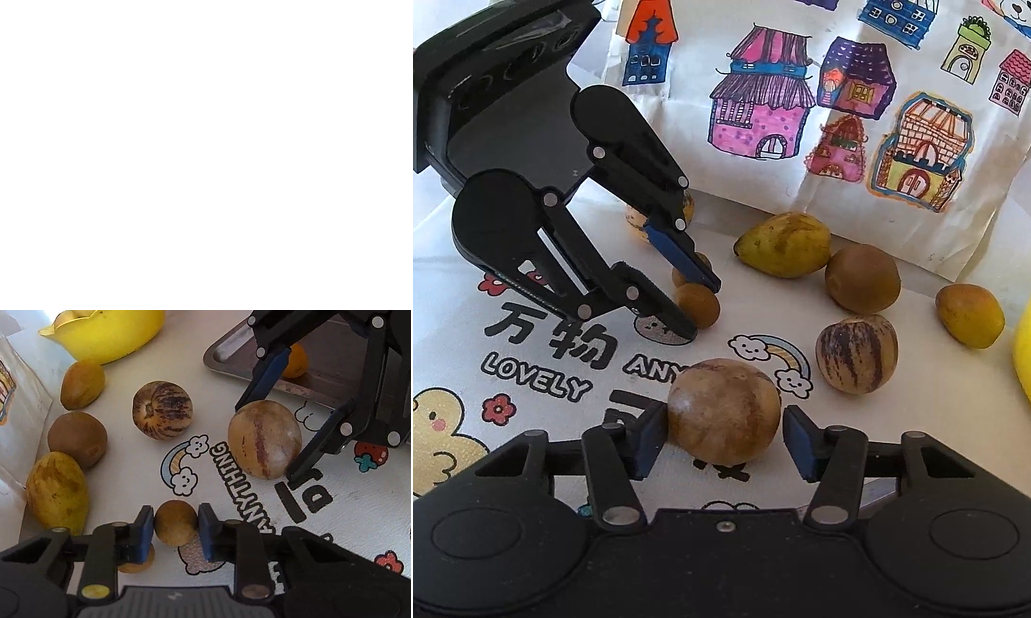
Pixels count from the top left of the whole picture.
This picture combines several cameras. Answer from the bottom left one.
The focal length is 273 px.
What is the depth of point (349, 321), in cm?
12.4
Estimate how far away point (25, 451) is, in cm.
23.0
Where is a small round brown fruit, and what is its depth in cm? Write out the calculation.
Location: (175, 521)
Edge pixels: (175, 500), (175, 547)
Span in the image = 547 - 500 = 47 px
Real span ≈ 2.8 cm
Distance = focal length · real span / span in the image = 273 · 2.8 / 47 = 16.3 cm
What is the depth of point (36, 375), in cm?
32.9
